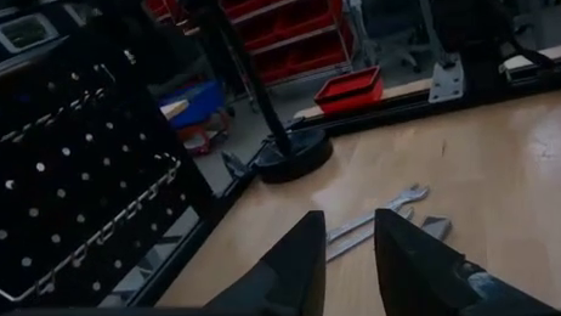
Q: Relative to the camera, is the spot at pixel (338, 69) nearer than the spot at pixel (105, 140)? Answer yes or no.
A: no
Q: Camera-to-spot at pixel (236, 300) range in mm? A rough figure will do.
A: 60
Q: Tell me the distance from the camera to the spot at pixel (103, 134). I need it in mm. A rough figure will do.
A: 471
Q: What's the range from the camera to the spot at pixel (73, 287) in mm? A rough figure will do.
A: 399
